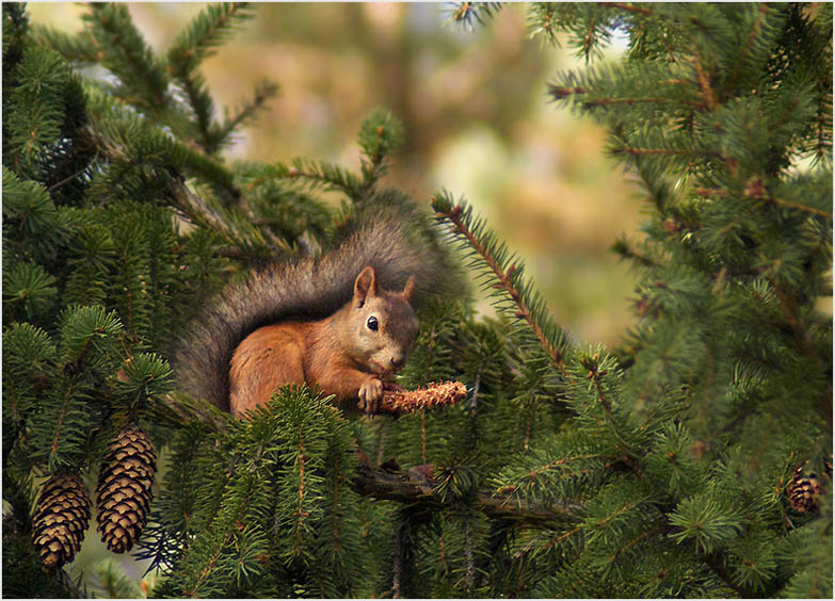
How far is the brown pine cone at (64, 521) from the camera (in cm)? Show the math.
Edge pixels: (69, 473), (53, 569)
Real span ≈ 7.0 cm
Apparent span = sqrt((69 - 53)^2 + (569 - 473)^2) = 97 px
Focal length ≈ 10870 px
Depth = focal length * real span / apparent span = 10870 * 7.0 / 97 = 784.4 cm
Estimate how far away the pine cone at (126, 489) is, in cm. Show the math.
Edge pixels: (136, 425), (116, 554)
Real span ≈ 9.4 cm
Apparent span = sqrt((136 - 116)^2 + (554 - 425)^2) = 131 px
Depth = focal length * real span / apparent span = 10870 * 9.4 / 131 = 780.0 cm
